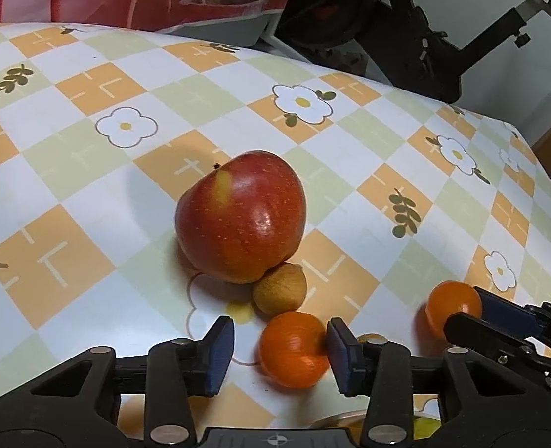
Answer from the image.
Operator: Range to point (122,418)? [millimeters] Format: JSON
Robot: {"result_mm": 135}
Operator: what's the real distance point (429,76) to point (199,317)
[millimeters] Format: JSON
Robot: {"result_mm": 1192}
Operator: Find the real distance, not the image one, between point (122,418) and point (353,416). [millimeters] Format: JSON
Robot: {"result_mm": 110}
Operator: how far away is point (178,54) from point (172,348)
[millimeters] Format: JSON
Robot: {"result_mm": 298}
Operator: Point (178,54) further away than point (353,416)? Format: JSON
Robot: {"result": true}
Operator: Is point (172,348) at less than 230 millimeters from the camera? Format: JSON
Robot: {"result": true}
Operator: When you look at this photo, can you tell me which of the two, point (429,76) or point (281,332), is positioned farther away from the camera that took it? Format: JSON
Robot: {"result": "point (429,76)"}
